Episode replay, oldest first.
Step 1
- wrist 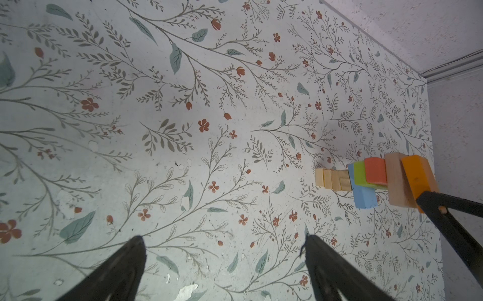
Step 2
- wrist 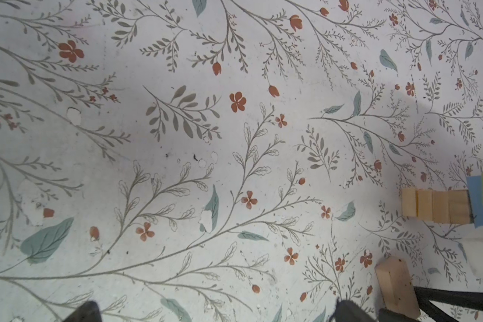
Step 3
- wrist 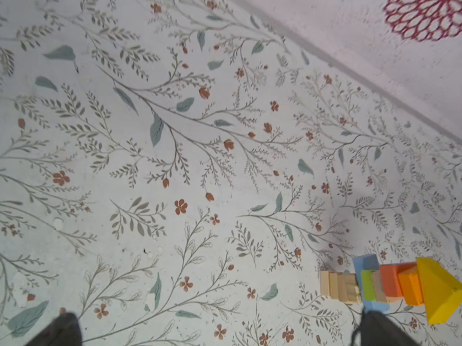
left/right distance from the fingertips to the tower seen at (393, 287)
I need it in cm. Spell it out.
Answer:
Right: seventeen centimetres
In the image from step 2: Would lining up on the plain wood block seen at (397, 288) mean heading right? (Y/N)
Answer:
Y
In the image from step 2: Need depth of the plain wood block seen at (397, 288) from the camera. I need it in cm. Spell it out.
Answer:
Twenty-five centimetres
